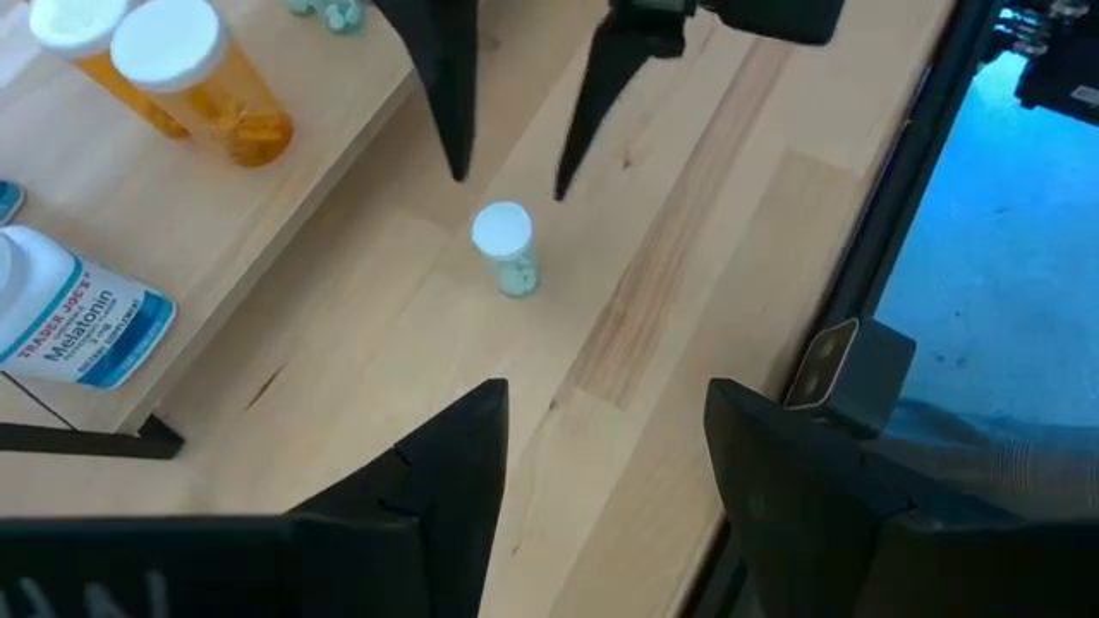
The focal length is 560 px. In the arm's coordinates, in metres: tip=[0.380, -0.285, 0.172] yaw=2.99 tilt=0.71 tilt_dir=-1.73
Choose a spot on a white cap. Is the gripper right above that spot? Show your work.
White cap: at (169, 42)
Where the gripper would land: (574, 478)
Offset right in the picture ≈ -0.167 m
Offset up in the picture ≈ 0.162 m
Picture right, in the arm's axes = (cos(yaw), sin(yaw)) = (cos(2.99), sin(2.99)) = (-0.989, 0.151)
Picture up, in the arm's axes = (-sin(yaw), cos(yaw)) = (-0.151, -0.989)
Move = offset right × picture right + offset up × picture up = -0.167 × (-0.989, 0.151) + 0.162 × (-0.151, -0.989) = (0.141, -0.185) m
Target = tip + move = (0.380, -0.285) + (0.141, -0.185) = (0.521, -0.470) m
Distance to move = √(0.141² + (-0.185)²) = 0.233 m
Lined up (within 0.02 m)? 0.233 ≥ 0.02, so no
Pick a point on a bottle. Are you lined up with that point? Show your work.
Bottle: at (86, 320)
Where the gripper would land: (574, 478)
Offset right in the picture ≈ -0.194 m
Offset up in the picture ≈ 0.052 m
Picture right, in the arm's axes = (cos(yaw), sin(yaw)) = (cos(2.99), sin(2.99)) = (-0.989, 0.151)
Picture up, in the arm's axes = (-sin(yaw), cos(yaw)) = (-0.151, -0.989)
Move = offset right × picture right + offset up × picture up = -0.194 × (-0.989, 0.151) + 0.052 × (-0.151, -0.989) = (0.184, -0.081) m
Target = tip + move = (0.380, -0.285) + (0.184, -0.081) = (0.564, -0.366) m
Distance to move = √(0.184² + (-0.081)²) = 0.201 m
Lined up (within 0.02 m)? 0.201 ≥ 0.02, so no
